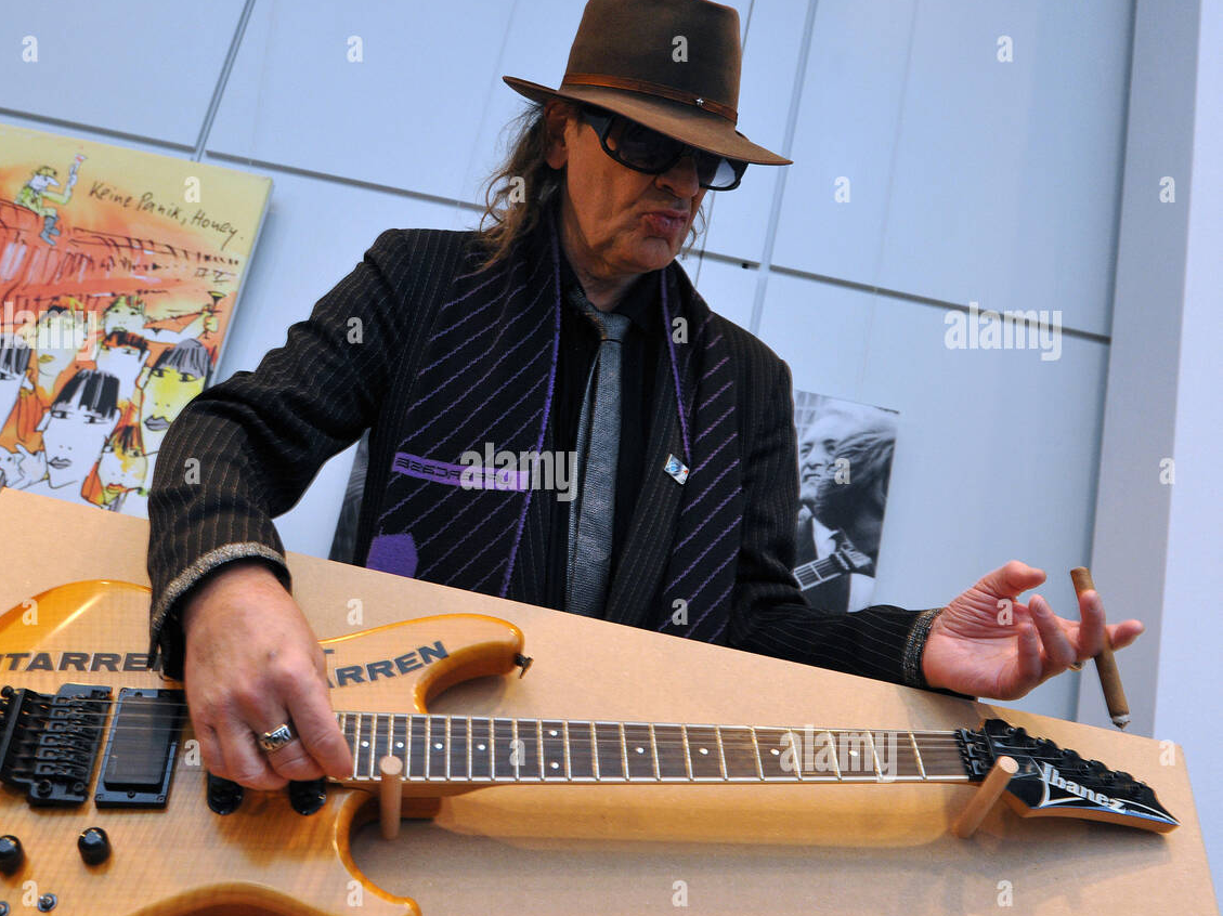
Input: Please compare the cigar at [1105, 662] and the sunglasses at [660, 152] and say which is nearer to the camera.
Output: cigar
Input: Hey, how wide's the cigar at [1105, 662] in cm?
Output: 1.5
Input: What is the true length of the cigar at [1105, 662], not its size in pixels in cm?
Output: 13.0
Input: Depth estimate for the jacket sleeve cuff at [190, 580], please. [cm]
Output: 83.6
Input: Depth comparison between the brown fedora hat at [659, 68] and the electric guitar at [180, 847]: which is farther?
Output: brown fedora hat
